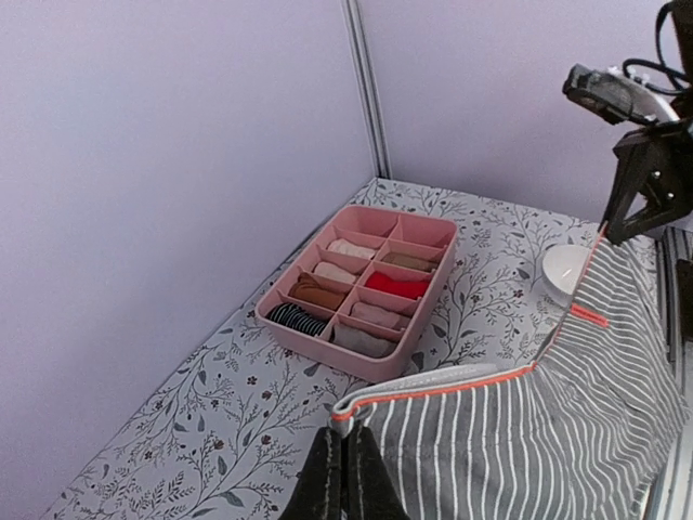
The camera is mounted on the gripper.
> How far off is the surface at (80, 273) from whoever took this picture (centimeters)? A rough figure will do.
42 centimeters, roughly.
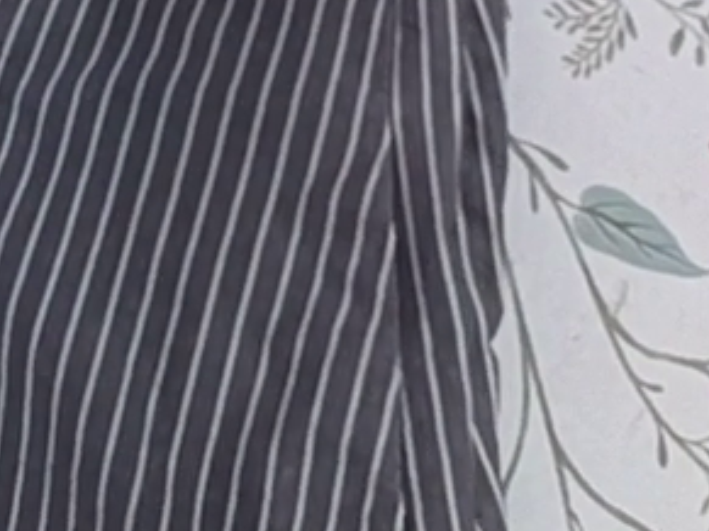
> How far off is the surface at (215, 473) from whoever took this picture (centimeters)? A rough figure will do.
15 centimeters, roughly.
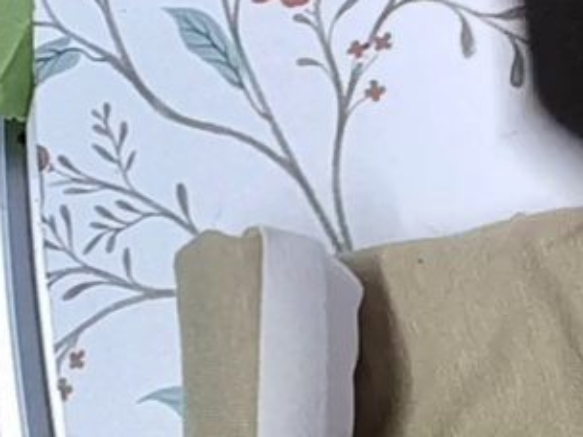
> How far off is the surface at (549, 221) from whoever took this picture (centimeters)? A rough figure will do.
10 centimeters, roughly.
